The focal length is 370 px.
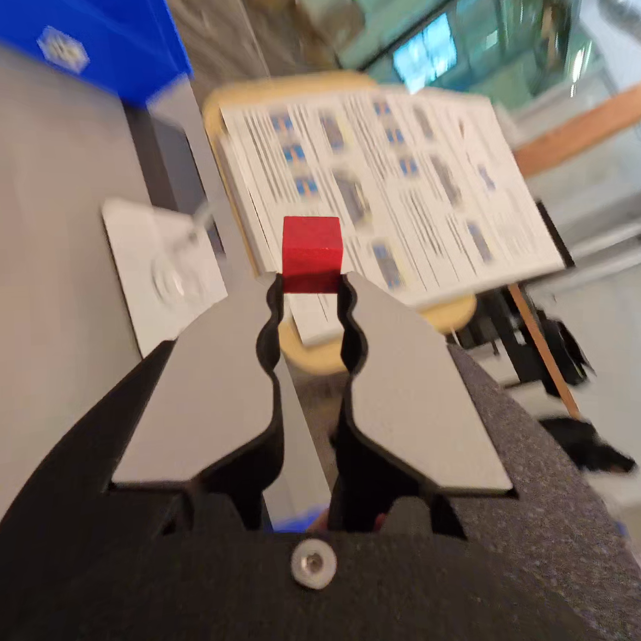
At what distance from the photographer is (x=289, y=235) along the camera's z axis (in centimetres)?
12.4

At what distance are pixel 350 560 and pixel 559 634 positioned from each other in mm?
25

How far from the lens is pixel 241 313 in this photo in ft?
0.334

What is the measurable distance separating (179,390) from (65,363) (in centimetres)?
33.2

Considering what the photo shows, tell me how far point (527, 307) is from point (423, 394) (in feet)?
4.944

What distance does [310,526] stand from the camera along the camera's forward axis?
38.5 centimetres

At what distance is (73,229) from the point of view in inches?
15.51

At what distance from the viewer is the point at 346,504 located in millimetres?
273

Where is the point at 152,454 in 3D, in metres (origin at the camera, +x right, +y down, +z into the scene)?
(-0.030, 0.024, 0.067)

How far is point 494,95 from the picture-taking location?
15.368ft

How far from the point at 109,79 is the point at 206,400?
0.608 metres

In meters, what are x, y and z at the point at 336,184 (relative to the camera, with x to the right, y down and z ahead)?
(0.017, -0.156, 0.415)

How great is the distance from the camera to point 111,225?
42.9 centimetres

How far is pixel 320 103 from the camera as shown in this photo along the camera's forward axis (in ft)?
1.438
